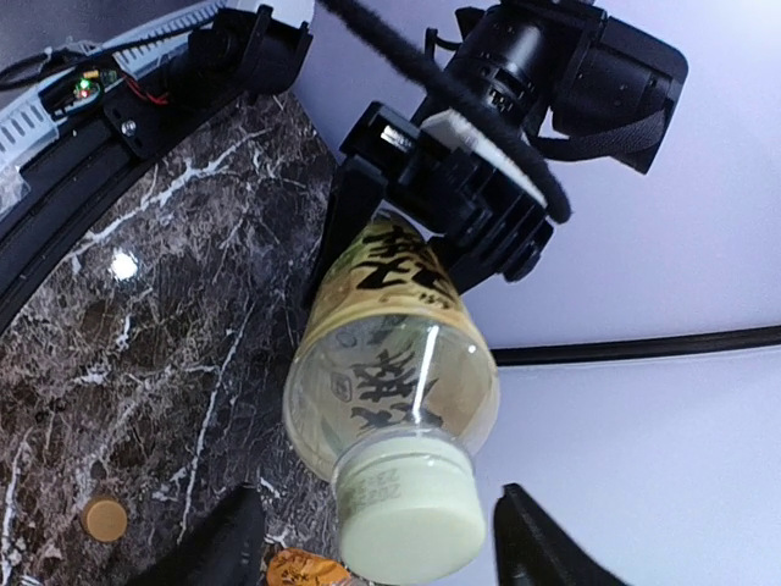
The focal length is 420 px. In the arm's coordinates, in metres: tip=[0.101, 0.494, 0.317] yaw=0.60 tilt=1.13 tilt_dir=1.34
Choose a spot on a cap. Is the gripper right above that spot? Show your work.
Cap: at (408, 503)
Spot straight below the gripper: (57, 404)
Gap right in the picture ~ -0.023 m, ignoring height (the point only appears right of the landing spot because of the viewpoint)
Gap up in the picture ~ 0.009 m, ignoring height (the point only appears below the landing spot because of the viewpoint)
Picture right, in the arm's axes = (cos(yaw), sin(yaw)) = (cos(0.60), sin(0.60)) = (0.825, 0.565)
Picture up, in the arm's axes = (-sin(yaw), cos(yaw)) = (-0.565, 0.825)
Move = gap right * picture right + gap up * picture up = -0.023 * (0.825, 0.565) + 0.009 * (-0.565, 0.825) = (-0.024, -0.006) m
New position = tip + move = (0.101, 0.494) + (-0.024, -0.006) = (0.077, 0.488) m
Length of the move = sqrt((-0.024)**2 + (-0.006)**2) = 0.025 m
Lined up (within 0.02 m)? 0.025 >= 0.02, so no
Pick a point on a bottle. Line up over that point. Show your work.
Bottle: at (392, 403)
Spot straight below the gripper: (57, 404)
Gap right in the picture ~ -0.003 m
Gap up in the picture ~ 0.026 m
Picture right, in the arm's axes = (cos(yaw), sin(yaw)) = (cos(0.60), sin(0.60)) = (0.825, 0.565)
Picture up, in the arm's axes = (-sin(yaw), cos(yaw)) = (-0.565, 0.825)
Move = gap right * picture right + gap up * picture up = -0.003 * (0.825, 0.565) + 0.026 * (-0.565, 0.825) = (-0.017, 0.020) m
New position = tip + move = (0.101, 0.494) + (-0.017, 0.020) = (0.084, 0.514) m
Length of the move = sqrt((-0.017)**2 + 0.020**2) = 0.026 m
Already lined up (within 0.02 m)? 0.026 >= 0.02, so no
